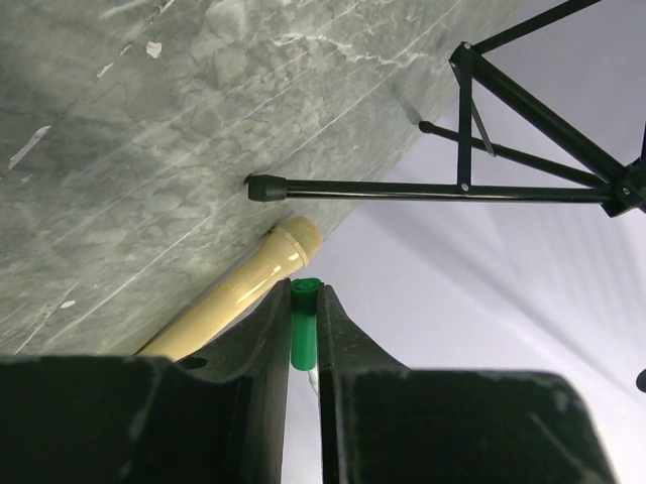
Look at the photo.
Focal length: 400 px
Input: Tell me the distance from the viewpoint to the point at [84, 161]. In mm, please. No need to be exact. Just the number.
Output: 145
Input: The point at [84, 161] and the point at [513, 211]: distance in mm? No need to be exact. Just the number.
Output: 739
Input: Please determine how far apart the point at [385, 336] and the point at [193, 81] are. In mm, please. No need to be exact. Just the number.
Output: 635
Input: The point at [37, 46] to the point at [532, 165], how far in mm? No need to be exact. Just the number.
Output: 456
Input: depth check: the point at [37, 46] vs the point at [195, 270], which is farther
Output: point at [195, 270]
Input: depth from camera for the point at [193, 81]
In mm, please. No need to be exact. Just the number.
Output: 159
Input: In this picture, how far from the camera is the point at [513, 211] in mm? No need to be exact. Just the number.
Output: 734
